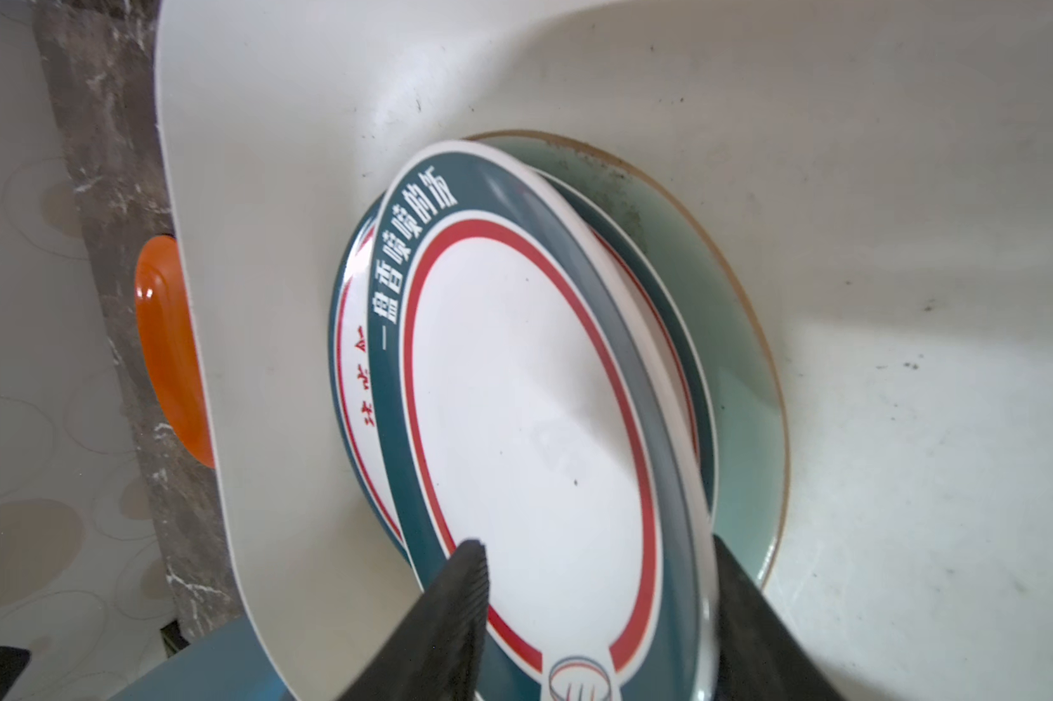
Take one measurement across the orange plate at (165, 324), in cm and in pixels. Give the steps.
True span ≈ 14.6 cm
Opposite edges: (150, 240), (185, 448)
Span in the image = √((185 − 150)² + (448 − 240)²) = 211 px
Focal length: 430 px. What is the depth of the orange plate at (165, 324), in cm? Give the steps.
Depth = focal length × true span / span in the image = 430 × 14.6 / 211 = 29.8 cm
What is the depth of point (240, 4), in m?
0.131
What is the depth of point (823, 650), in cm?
14.3
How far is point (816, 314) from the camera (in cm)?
12.6
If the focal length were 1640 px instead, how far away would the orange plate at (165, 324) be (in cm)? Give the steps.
Depth = focal length × true span / span in the image = 1640 × 14.6 / 211 = 113.5 cm
